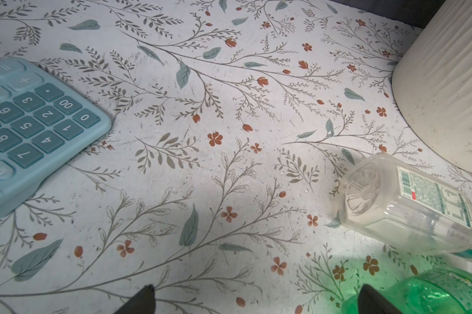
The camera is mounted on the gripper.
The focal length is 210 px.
Where do I need to move, side to side and up and down, to be pointing at the green bottle? -> 140 mm right and 43 mm down in the gripper's own frame.
Where do I need to move, side to side and up and down, to be pointing at the teal calculator? -> 183 mm left and 52 mm up in the gripper's own frame.
What's the depth of the teal calculator in this frame? -> It's roughly 169 mm from the lens.
